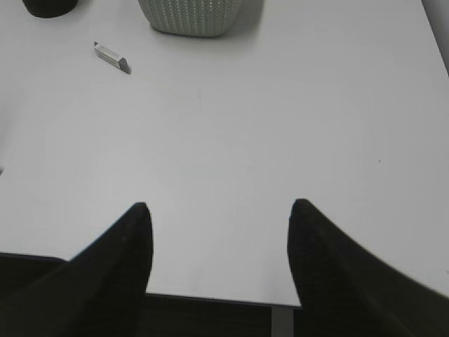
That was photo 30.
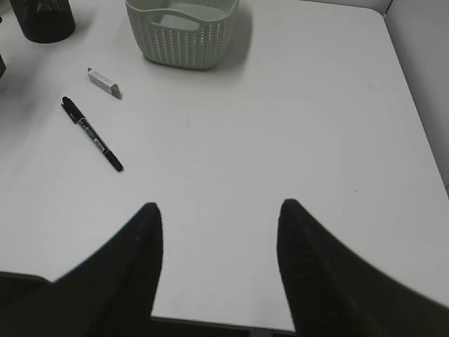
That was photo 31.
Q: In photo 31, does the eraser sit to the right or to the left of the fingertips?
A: Left.
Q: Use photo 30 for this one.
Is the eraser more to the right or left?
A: Left.
